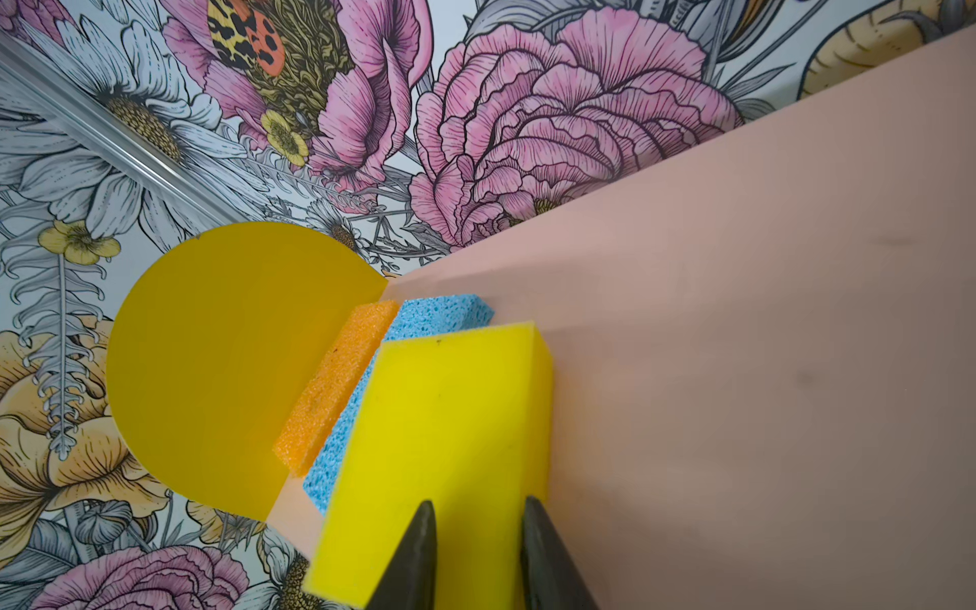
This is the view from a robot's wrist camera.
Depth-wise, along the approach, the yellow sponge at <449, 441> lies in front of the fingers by 2.0cm.
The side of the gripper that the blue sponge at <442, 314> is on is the left.
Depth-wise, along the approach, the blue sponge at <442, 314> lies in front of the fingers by 10.7cm.
